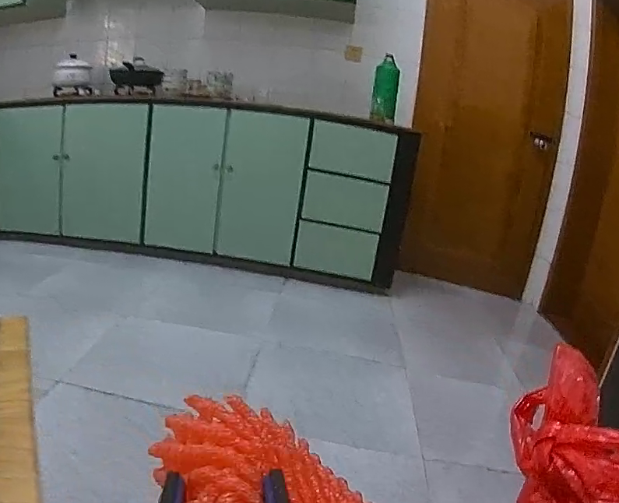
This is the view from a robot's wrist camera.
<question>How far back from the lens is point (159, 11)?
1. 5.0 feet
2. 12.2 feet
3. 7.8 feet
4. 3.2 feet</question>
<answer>3. 7.8 feet</answer>
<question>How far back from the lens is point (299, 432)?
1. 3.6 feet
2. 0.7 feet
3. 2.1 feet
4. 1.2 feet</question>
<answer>1. 3.6 feet</answer>
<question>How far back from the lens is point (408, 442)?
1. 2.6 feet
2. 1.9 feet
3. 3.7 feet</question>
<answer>3. 3.7 feet</answer>
